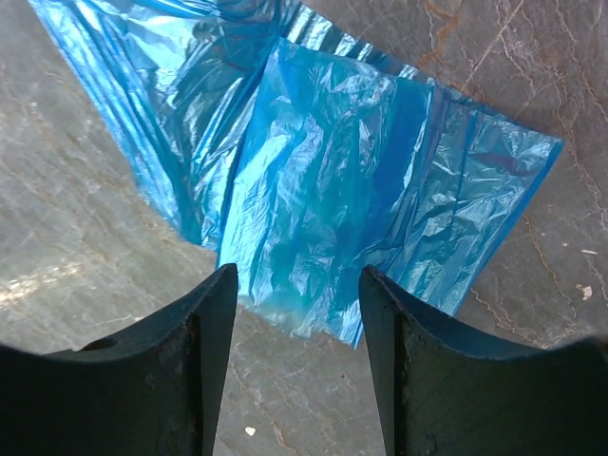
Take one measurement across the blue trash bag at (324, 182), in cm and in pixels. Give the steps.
Physical span ≈ 20.6 cm
Opposite edges: (52, 38), (481, 266)
Span in the image = √((481 - 52)² + (266 - 38)²) = 486 px
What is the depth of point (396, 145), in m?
0.14
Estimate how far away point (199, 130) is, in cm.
15.3
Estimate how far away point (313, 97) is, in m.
0.14
